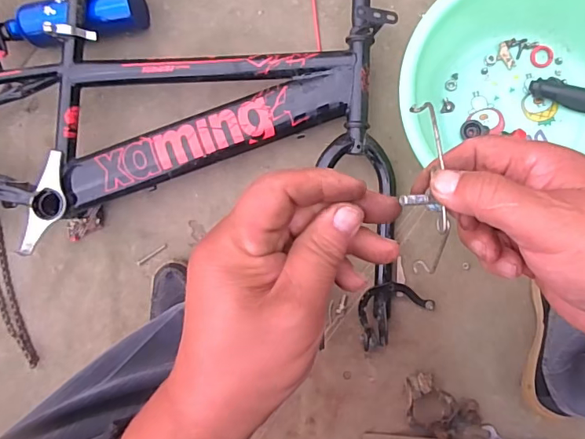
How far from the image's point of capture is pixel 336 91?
0.681 meters

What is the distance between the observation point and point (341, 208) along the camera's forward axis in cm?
23.1

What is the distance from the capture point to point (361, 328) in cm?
72.0

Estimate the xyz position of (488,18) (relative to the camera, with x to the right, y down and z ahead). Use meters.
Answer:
(0.300, -0.308, 0.672)

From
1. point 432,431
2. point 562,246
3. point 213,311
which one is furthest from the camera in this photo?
point 432,431

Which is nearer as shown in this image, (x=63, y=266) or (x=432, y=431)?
(x=432, y=431)

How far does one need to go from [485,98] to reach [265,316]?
0.630 m

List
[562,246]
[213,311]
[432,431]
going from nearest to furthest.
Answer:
[562,246]
[213,311]
[432,431]

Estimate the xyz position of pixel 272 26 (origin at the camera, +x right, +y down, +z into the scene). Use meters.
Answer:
(-0.030, -0.322, 0.770)

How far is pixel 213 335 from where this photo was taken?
0.218 m

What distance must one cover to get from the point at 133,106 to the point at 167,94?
0.202 feet

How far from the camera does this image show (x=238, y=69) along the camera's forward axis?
0.698m

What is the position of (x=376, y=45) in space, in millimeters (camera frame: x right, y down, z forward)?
(136, -279, 726)

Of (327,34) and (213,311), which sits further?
(327,34)

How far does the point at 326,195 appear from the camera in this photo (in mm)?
226

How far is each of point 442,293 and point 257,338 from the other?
559mm

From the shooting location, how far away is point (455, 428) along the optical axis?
0.699 m

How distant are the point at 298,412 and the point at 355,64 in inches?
21.06

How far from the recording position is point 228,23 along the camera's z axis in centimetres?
78.2

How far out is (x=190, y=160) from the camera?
0.715m

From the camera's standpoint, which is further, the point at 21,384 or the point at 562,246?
the point at 21,384

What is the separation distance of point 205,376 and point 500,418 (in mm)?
618

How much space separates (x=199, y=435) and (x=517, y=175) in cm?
19.5
